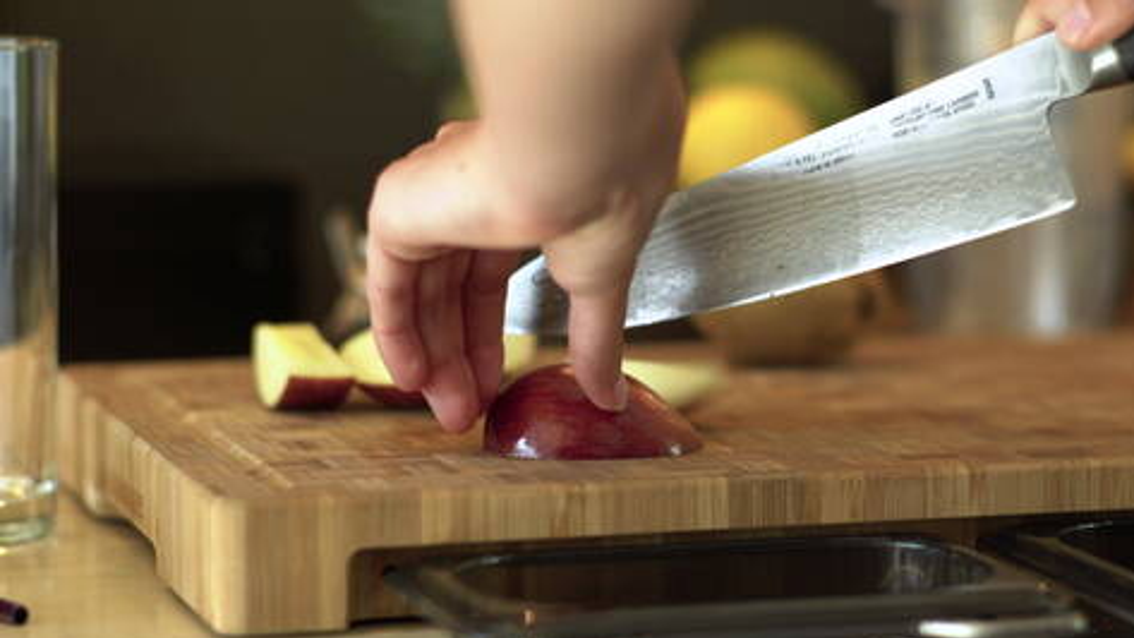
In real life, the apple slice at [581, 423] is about 6.7 centimetres long.
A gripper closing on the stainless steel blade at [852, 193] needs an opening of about 4.7 centimetres.
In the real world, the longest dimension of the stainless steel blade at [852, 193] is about 20.3 centimetres.
